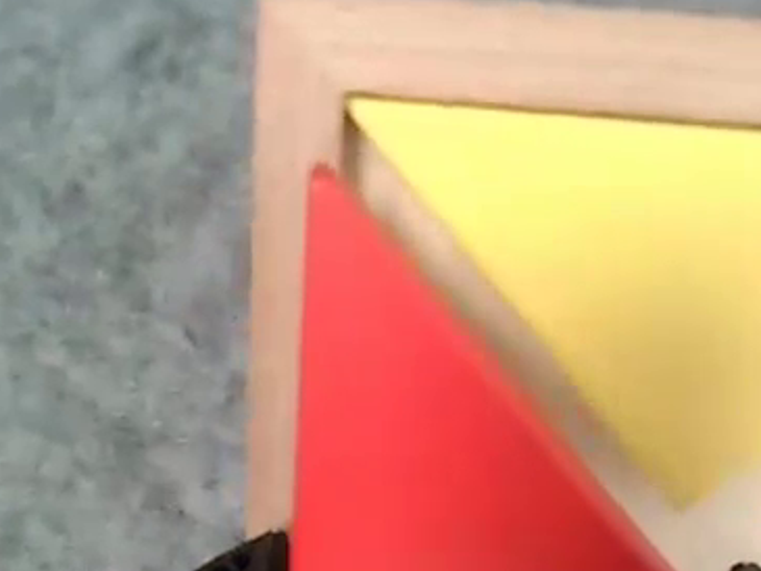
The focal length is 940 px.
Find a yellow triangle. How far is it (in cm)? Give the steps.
Location: (686, 274)
Endpoints: (662, 489), (691, 125)
Size in pixels = √((691 − 662)² + (489 − 125)²) = 365 px
True size ≈ 4.8 cm
Depth = focal length × true size ÷ size in pixels = 940 × 4.8 ÷ 365 = 12.4 cm
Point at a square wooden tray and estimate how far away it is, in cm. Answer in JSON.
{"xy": [292, 169], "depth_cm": 10.5}
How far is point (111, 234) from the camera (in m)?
0.119
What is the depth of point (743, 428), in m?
0.126
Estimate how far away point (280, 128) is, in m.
0.103
